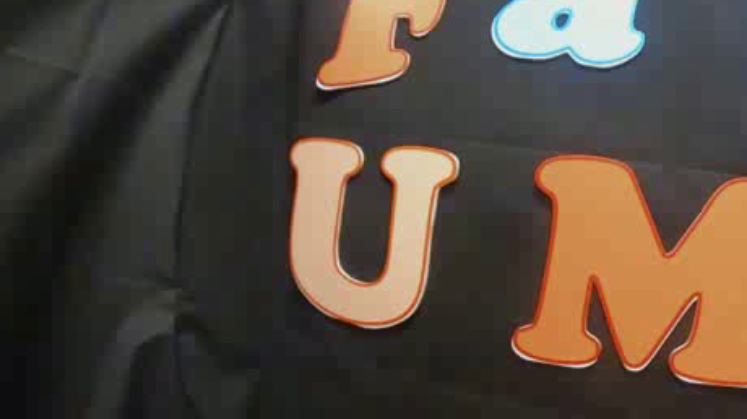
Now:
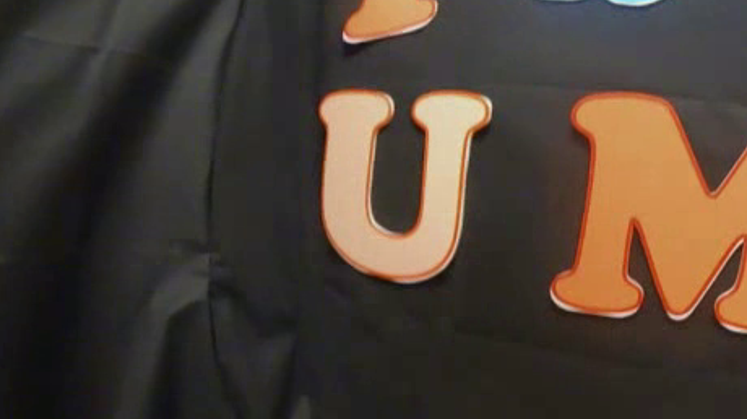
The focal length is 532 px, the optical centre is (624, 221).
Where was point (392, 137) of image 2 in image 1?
[361, 187]
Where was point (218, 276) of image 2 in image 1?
[185, 311]
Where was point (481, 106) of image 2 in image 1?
[449, 162]
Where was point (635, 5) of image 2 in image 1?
[600, 67]
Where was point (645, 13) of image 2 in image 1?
[609, 75]
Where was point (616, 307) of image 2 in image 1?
[575, 359]
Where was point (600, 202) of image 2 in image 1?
[560, 259]
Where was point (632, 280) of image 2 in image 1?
[590, 334]
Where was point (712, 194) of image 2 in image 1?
[667, 254]
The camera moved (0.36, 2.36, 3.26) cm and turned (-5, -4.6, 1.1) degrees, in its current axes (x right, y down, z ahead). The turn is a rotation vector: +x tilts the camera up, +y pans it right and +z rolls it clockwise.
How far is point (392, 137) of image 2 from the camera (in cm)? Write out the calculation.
Same point in image 1: (361, 187)
Lens distortion: too large to triangulate
Depth ≈ 75.4 cm
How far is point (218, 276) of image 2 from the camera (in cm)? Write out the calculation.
Same point in image 1: (185, 311)
Lens distortion: too large to triangulate
Depth ≈ 78.7 cm
